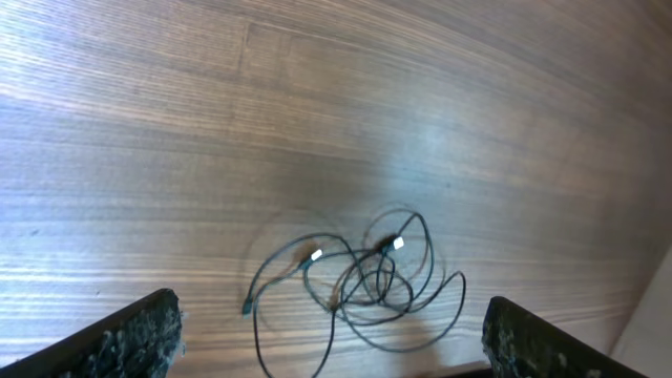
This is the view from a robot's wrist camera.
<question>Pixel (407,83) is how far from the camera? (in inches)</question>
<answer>About 14.1 in from the camera.</answer>
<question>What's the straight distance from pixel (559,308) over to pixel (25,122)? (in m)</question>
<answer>Around 0.811 m, point to point.</answer>
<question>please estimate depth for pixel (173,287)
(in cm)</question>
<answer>Maybe 33.5 cm.</answer>
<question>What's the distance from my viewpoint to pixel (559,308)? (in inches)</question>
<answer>Depth: 25.3 in.</answer>
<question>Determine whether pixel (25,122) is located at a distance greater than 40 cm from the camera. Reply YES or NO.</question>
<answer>NO</answer>
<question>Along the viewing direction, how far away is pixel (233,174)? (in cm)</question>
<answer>I'd say 32.0 cm.</answer>
